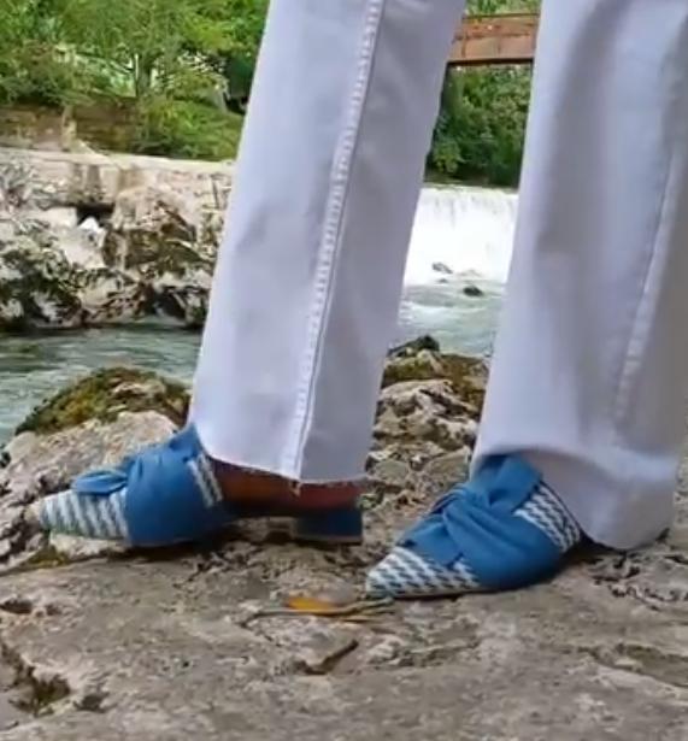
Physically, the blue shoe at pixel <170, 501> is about 1ft in length.
